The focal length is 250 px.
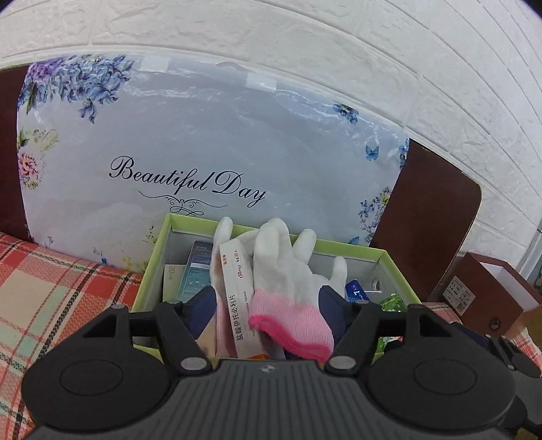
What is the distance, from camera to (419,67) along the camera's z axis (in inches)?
8.81

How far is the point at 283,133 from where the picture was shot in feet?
0.766

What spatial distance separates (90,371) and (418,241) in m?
0.388

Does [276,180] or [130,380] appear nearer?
[130,380]

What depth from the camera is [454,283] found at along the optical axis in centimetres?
38.7

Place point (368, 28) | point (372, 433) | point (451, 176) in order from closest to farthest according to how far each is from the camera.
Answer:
point (372, 433) → point (368, 28) → point (451, 176)

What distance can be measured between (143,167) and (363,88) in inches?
10.02

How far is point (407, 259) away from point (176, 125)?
35.3 centimetres

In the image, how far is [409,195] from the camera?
0.939 feet

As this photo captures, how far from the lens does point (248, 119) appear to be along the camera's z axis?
0.223 metres

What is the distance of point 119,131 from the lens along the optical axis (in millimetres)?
208

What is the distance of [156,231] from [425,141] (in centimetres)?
36.1

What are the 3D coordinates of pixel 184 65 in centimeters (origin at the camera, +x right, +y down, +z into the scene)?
(-7.8, -15.5, 19.2)

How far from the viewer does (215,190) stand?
0.253 meters

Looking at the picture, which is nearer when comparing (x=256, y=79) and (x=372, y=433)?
(x=372, y=433)

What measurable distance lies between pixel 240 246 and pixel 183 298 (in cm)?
6.8

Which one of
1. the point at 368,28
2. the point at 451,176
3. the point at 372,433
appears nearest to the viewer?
the point at 372,433

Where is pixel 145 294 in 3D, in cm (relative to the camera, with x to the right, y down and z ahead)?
(-8.8, 4.8, 16.3)

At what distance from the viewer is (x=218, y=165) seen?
0.241m

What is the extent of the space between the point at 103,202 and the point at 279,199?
0.201 meters

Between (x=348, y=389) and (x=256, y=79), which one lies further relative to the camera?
(x=256, y=79)

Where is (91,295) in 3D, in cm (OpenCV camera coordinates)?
(-19.5, 7.4, 22.4)

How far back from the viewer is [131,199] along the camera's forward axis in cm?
24.6
